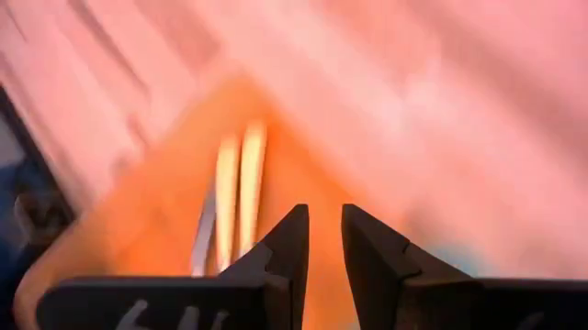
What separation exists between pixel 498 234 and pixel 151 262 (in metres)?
0.306

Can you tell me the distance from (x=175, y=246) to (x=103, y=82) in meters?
0.198

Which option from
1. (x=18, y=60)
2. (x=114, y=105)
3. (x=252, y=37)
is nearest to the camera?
(x=252, y=37)

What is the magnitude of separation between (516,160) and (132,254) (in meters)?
0.352

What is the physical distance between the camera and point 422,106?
239 mm

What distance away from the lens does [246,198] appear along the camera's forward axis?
264mm

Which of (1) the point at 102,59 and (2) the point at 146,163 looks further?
(1) the point at 102,59

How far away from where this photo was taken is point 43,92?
34.7cm

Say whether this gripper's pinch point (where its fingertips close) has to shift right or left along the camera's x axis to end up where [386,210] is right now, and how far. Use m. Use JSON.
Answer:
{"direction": "right", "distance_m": 0.061}

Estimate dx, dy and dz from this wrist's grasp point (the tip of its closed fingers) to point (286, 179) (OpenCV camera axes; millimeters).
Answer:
(-21, -8, 155)

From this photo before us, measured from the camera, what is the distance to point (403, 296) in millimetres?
64

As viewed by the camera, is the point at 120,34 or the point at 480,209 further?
the point at 120,34

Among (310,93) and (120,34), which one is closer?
(310,93)

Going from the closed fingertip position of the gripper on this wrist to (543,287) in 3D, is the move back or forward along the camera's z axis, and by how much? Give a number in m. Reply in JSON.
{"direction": "back", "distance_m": 0.074}

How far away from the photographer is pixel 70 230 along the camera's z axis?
0.992 feet

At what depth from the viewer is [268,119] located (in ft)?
0.892

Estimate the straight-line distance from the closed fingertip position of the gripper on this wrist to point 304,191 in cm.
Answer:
15.0

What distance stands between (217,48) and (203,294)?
297 millimetres

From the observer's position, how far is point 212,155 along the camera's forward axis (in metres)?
0.284

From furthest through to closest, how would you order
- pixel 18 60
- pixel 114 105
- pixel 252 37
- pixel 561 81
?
pixel 18 60 → pixel 114 105 → pixel 252 37 → pixel 561 81

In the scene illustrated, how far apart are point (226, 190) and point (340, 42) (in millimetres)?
165

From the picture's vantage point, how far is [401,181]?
9.41 inches

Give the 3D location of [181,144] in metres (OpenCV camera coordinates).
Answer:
(-0.115, -0.022, 0.293)

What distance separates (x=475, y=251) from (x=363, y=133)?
124mm

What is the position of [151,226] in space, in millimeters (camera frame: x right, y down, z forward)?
(-147, 60, 295)

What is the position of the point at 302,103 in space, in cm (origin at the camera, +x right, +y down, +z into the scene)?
(0.4, -5.7, 26.5)

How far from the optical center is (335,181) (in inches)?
9.94
